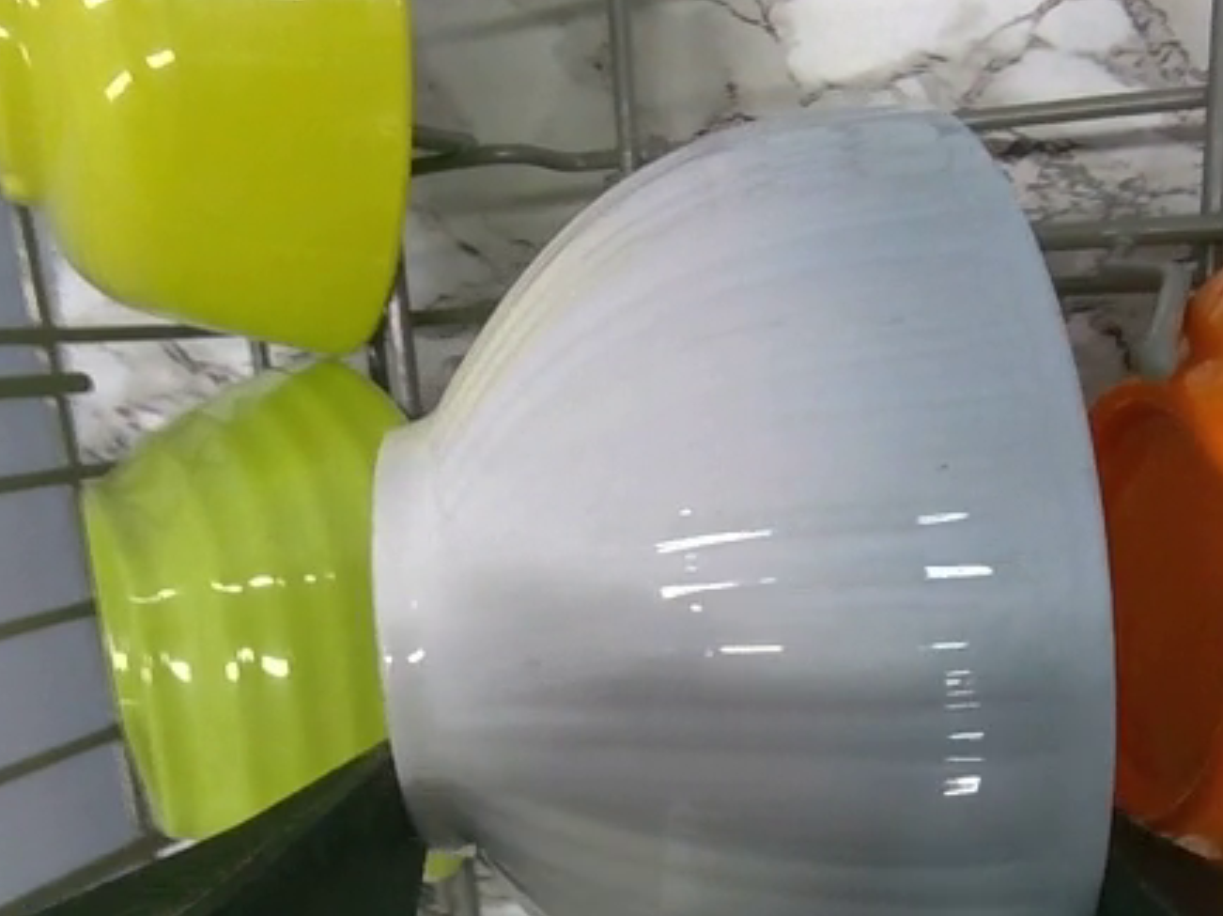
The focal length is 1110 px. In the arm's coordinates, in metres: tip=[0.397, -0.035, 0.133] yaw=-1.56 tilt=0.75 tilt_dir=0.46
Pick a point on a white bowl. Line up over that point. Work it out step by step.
White bowl: pixel (739, 556)
Going straight down, the gripper lands at: (703, 765)
Gap right in the picture: about 0.020 m
Gap up in the picture: about 0.035 m
Picture right, in the arm's axes = (cos(yaw), sin(yaw)) = (cos(-1.56), sin(-1.56)) = (0.011, -1.000)
Picture up, in the arm's axes = (-sin(yaw), cos(yaw)) = (1.000, 0.011)
Move = gap right * picture right + gap up * picture up = 0.020 * (0.011, -1.000) + 0.035 * (1.000, 0.011) = (0.035, -0.020) m
Target = tip + move = (0.397, -0.035) + (0.035, -0.020) = (0.432, -0.055) m
Distance to move = sqrt(0.035^2 + (-0.020)^2) = 0.040 m
Lined up before moving (within 0.02 m)? 0.040 >= 0.02, so no
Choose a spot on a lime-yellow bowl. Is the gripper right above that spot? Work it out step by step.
Lime-yellow bowl: pixel (195, 97)
Going straight down, the gripper lands at: (703, 765)
Gap right in the picture: about -0.081 m
Gap up in the picture: about 0.092 m
Picture right, in the arm's axes = (cos(yaw), sin(yaw)) = (cos(-1.56), sin(-1.56)) = (0.011, -1.000)
Picture up, in the arm's axes = (-sin(yaw), cos(yaw)) = (1.000, 0.011)
Move = gap right * picture right + gap up * picture up = -0.081 * (0.011, -1.000) + 0.092 * (1.000, 0.011) = (0.091, 0.082) m
Target = tip + move = (0.397, -0.035) + (0.091, 0.082) = (0.488, 0.047) m
Distance to move = sqrt(0.091^2 + 0.082^2) = 0.122 m
Lined up (within 0.02 m)? 0.122 >= 0.02, so no
